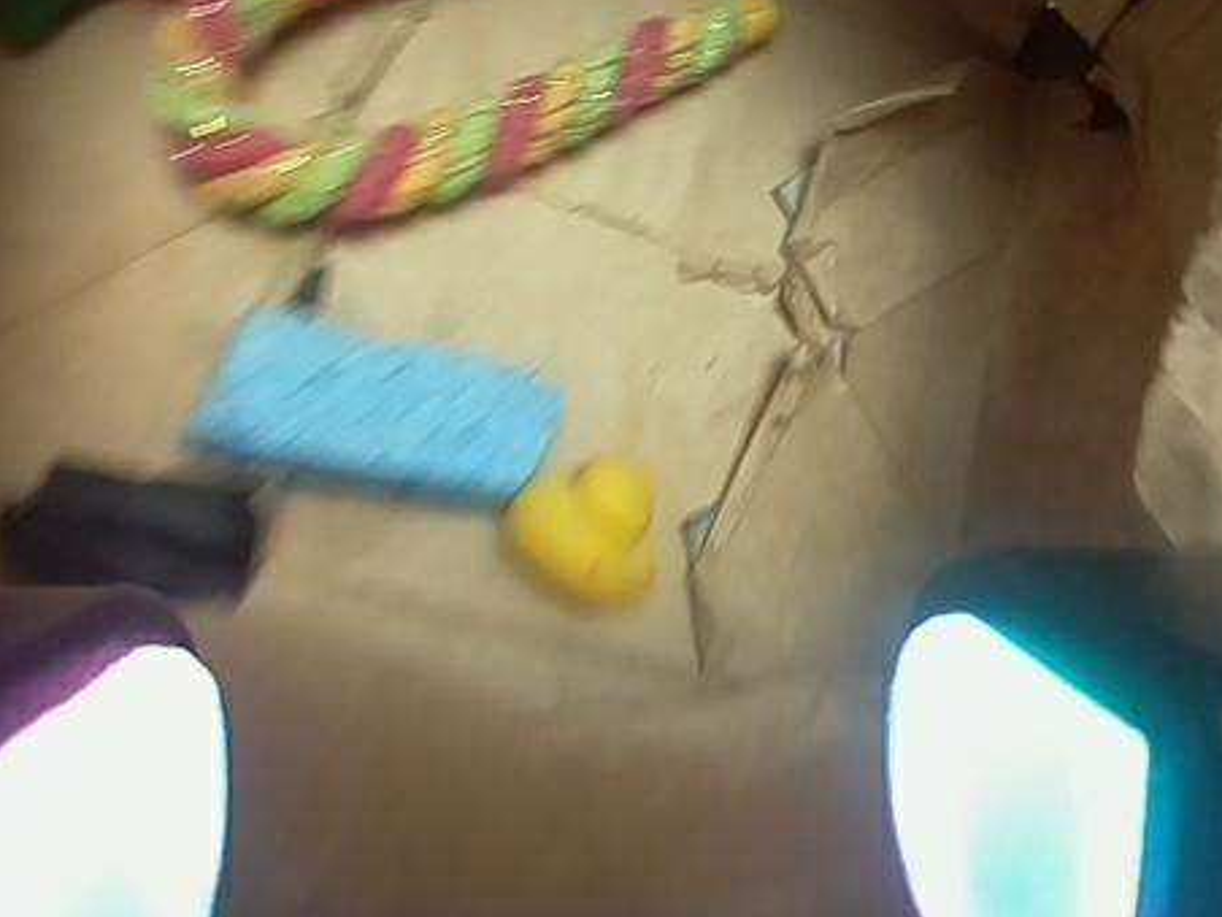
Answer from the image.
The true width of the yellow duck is 2.8 cm.
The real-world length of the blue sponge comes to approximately 6.5 cm.
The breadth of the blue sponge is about 2.9 cm.
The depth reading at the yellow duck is 17.8 cm.
